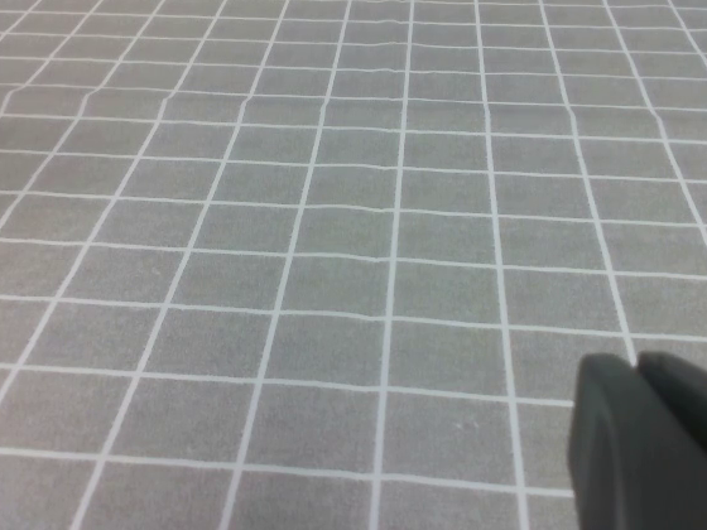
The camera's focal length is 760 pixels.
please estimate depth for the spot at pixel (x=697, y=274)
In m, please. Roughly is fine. 0.33 m
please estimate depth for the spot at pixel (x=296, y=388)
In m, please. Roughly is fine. 0.28 m
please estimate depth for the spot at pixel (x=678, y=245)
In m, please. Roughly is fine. 0.34 m
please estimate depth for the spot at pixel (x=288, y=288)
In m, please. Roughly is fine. 0.33 m
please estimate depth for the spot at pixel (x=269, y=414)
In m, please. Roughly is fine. 0.27 m
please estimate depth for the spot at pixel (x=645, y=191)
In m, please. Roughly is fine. 0.37 m
